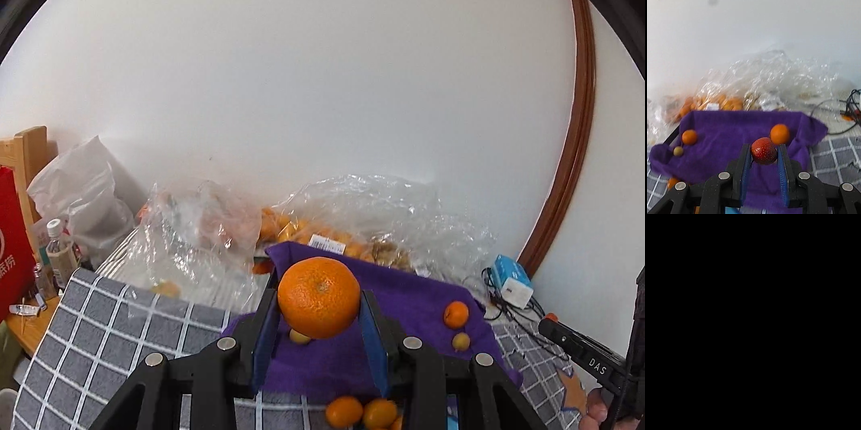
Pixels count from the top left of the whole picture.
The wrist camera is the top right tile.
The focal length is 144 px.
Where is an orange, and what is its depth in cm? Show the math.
Pixel: (779, 134)
Edge pixels: (769, 134), (789, 134)
Apparent size = 789 - 769 = 20 px
Actual size ≈ 3.9 cm
Distance = focal length · actual size / apparent size = 144 · 3.9 / 20 = 28.1 cm
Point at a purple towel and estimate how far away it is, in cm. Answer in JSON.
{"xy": [726, 130], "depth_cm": 35.2}
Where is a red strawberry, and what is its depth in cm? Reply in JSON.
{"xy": [763, 150], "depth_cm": 10.7}
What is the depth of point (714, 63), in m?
0.452
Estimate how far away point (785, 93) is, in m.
0.375
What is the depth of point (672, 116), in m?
0.385
